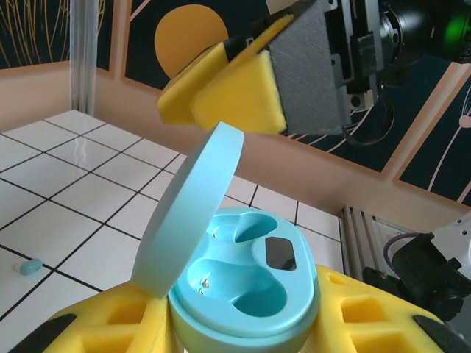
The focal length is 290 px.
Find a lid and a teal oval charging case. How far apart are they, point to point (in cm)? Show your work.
Lid: at (190, 201), depth ≈ 6.2 cm
Teal oval charging case: at (234, 268), depth ≈ 7.8 cm
Offset in the image plane ≈ 2.1 cm
Depth offset = 7.8 - 6.2 = 1.6 cm
Total distance = sqrt(offset in the image plane^2 + depth offset^2) = sqrt(2.1^2 + 1.6^2) = 2.6 cm
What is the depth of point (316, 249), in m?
0.548
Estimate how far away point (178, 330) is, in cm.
6.7
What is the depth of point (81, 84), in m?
0.724
